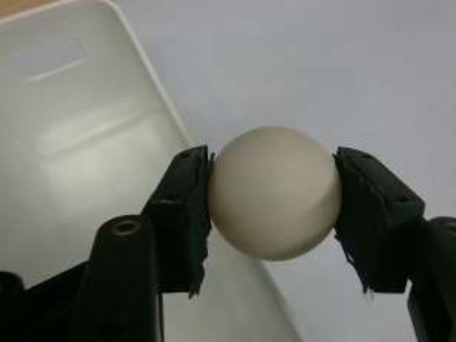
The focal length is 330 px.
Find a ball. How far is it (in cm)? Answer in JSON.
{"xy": [274, 188], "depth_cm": 8.2}
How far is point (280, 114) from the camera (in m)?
0.269
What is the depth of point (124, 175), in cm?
24.0
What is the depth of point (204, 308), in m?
0.210
